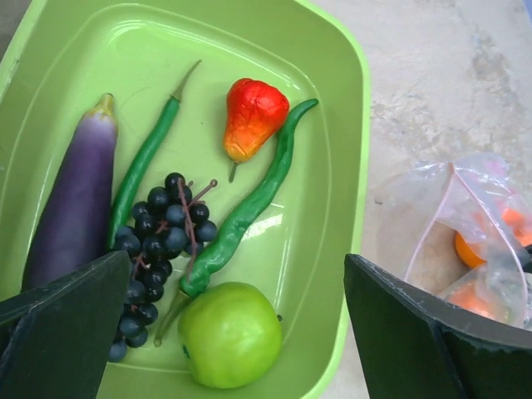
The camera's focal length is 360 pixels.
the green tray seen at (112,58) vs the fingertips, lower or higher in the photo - higher
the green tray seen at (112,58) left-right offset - 12 cm left
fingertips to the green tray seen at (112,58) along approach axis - 24 cm
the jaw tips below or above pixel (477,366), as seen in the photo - above
